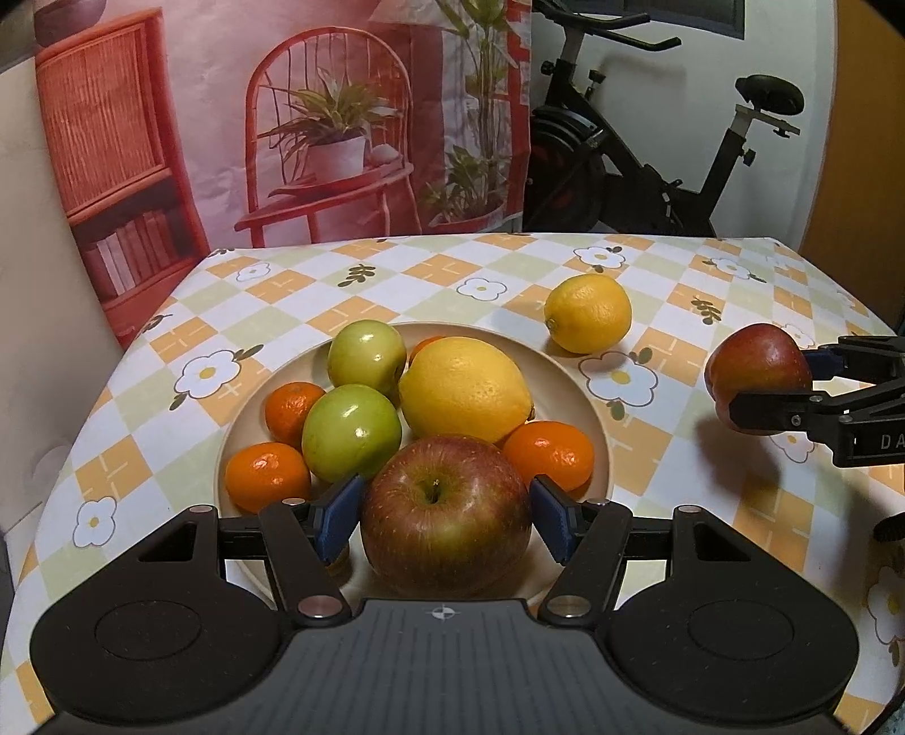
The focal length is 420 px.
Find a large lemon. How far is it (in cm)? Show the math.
Position in the image: (465, 389)
Edges: (399, 383), (531, 395)
Apparent size = √((531 − 399)² + (395 − 383)²) = 133 px
Actual size ≈ 6.2 cm
Distance = focal length × actual size ÷ apparent size = 420 × 6.2 ÷ 133 = 19.6 cm
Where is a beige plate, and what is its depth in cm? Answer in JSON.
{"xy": [554, 392], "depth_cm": 23.2}
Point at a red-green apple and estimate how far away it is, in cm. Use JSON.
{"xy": [445, 518], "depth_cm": 12.1}
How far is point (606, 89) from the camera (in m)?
1.188
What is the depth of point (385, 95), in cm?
73.7
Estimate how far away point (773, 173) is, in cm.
94.1
